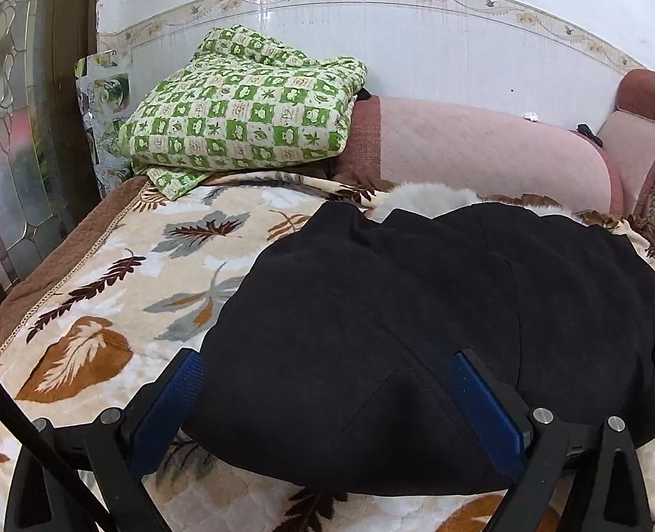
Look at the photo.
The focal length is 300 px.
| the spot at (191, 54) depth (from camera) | 72 centimetres. |
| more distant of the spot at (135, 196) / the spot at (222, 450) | The spot at (135, 196). |
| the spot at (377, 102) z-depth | 62 centimetres. |
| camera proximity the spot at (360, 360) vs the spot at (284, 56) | The spot at (360, 360). |
